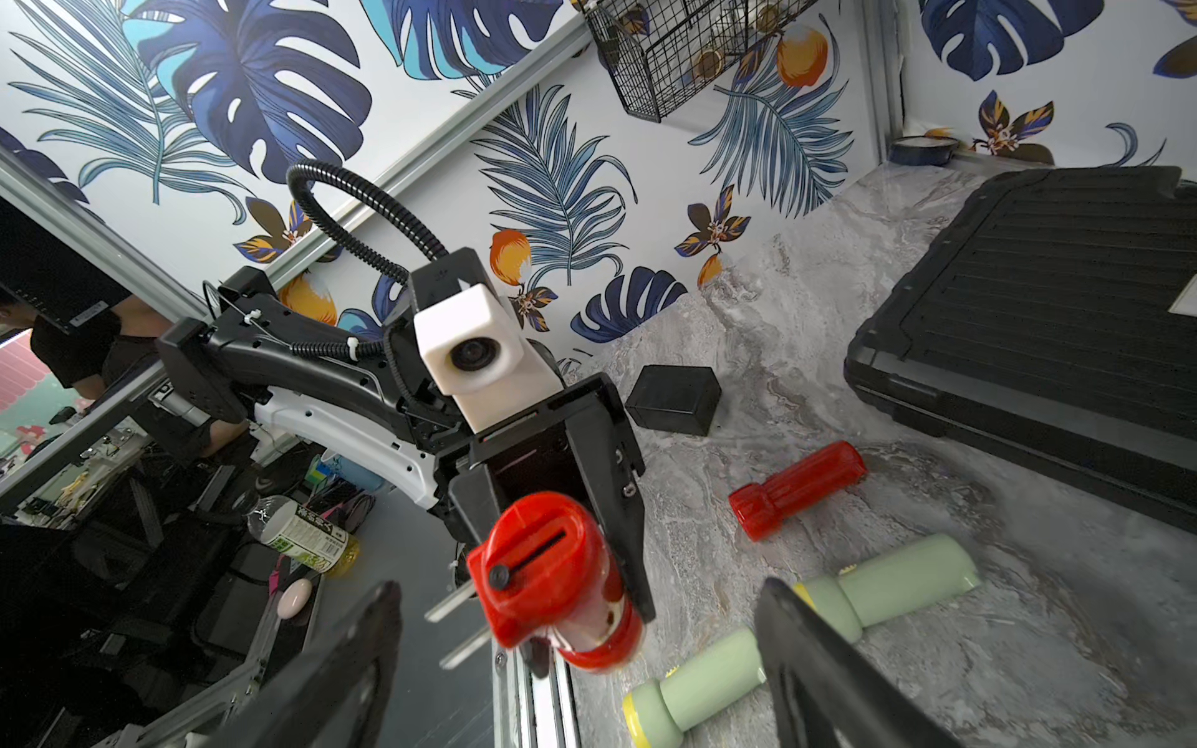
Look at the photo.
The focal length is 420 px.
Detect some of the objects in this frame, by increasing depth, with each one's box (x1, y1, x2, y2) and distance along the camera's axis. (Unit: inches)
black tape roll: [888, 136, 959, 166]; 25.0 in
clear plastic bottle: [248, 495, 360, 578]; 25.1 in

